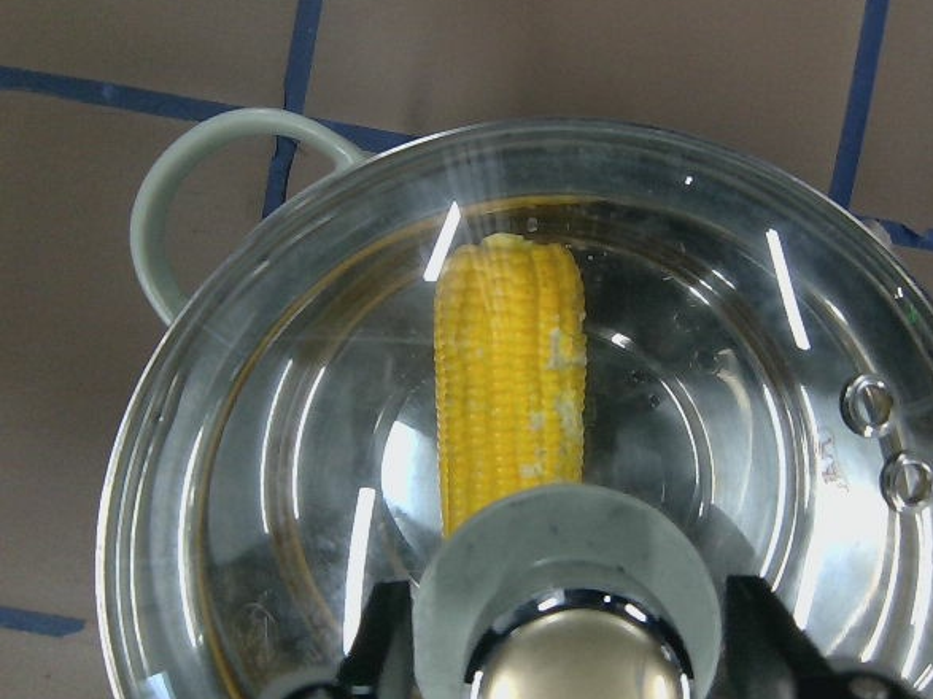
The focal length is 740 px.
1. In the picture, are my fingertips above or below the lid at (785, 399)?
Below
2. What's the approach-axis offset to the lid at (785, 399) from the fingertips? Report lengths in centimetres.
10 centimetres
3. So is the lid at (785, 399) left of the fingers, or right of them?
Right
